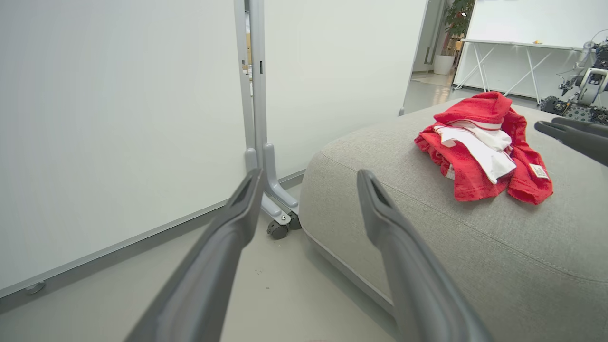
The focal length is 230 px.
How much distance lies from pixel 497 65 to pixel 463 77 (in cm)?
44.5

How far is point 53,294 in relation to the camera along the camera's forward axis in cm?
52.1

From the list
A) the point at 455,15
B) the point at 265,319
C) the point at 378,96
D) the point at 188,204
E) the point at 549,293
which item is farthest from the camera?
the point at 455,15

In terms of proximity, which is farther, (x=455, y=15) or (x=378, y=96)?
(x=455, y=15)

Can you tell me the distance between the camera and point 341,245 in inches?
19.96

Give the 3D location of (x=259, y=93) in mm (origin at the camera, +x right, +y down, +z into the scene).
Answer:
(-135, -211, 707)

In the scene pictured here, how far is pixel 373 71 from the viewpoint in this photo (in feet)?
3.441

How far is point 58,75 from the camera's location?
0.403m

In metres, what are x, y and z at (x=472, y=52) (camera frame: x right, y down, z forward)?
(2.526, -1.663, 3.420)

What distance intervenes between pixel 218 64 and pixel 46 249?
1.895 ft

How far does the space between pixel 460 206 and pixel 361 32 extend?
0.796 m

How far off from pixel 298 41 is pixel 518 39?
3.883 m

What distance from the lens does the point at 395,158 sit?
0.468 meters

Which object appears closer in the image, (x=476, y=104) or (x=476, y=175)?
(x=476, y=175)

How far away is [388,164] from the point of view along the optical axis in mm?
456

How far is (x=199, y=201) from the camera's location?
27.51 inches

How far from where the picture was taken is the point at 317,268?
2.091 ft

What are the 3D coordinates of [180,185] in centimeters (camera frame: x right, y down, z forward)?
(-34.3, 6.2, 64.2)

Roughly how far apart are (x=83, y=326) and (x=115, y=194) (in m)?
0.291

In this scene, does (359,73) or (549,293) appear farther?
(359,73)

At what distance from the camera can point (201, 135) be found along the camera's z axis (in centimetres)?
63.3

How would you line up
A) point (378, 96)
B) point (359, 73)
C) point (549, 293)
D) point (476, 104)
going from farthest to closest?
point (378, 96)
point (359, 73)
point (476, 104)
point (549, 293)

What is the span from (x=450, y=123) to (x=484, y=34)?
4.052m
